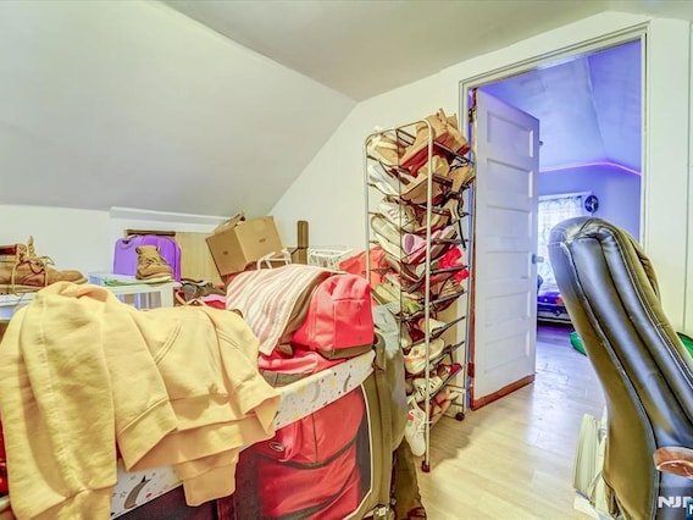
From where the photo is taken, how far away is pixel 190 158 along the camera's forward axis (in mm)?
2499

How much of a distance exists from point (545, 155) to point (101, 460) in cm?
543

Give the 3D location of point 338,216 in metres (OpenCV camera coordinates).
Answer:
(-0.07, -0.37, 2.85)

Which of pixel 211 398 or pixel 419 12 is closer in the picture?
pixel 211 398

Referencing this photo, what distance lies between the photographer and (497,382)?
7.49 ft

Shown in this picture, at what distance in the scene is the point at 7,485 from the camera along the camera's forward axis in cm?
41

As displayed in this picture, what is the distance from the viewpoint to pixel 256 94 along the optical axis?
2282 mm

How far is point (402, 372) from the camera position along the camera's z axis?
1.18m

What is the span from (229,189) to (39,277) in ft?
5.51

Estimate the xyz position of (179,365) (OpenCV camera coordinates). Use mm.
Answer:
(-282, 179, 555)

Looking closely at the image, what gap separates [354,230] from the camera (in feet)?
8.92

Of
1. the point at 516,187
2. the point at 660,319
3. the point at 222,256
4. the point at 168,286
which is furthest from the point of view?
the point at 222,256

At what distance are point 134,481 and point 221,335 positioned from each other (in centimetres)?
26

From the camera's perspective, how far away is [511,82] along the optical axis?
8.31 feet

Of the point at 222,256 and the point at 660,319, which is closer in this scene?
the point at 660,319

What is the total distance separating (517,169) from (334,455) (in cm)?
227

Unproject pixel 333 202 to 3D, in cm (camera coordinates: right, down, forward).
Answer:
(-11, -51, 288)

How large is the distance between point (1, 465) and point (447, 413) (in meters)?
2.12

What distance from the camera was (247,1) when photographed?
1.57 metres

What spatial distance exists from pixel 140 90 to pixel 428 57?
1.75 m

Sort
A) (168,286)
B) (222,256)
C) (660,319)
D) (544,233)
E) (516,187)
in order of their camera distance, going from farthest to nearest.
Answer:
1. (544,233)
2. (222,256)
3. (516,187)
4. (168,286)
5. (660,319)

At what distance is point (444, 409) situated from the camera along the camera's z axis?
6.03 ft

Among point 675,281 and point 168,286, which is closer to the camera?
point 675,281
